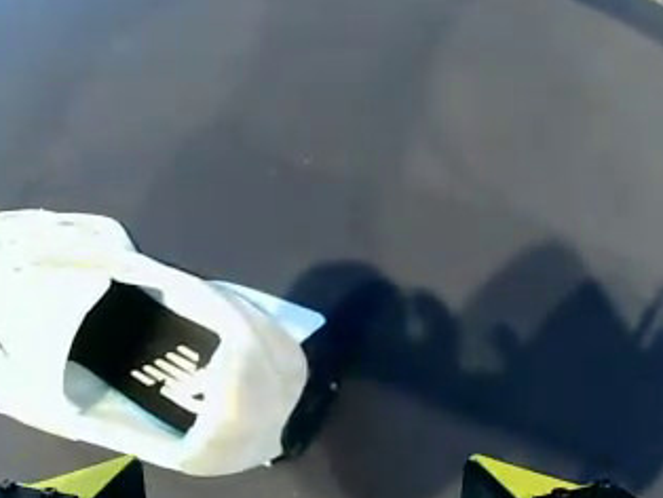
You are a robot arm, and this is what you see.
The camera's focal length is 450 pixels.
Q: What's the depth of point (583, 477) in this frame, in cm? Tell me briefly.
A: Point (583, 477) appears at a camera distance of 21.8 cm.
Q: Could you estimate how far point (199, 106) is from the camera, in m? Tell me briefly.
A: The distance between the lens and point (199, 106) is 0.292 m.
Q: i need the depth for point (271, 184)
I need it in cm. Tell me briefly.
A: Looking through the camera, point (271, 184) is about 27.4 cm away.
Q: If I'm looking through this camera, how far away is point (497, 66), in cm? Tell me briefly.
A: Point (497, 66) appears at a camera distance of 27.7 cm.
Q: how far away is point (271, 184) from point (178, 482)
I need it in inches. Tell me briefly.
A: Point (271, 184) lies at a distance from point (178, 482) of about 7.8 in.
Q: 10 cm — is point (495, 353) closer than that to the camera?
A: nope
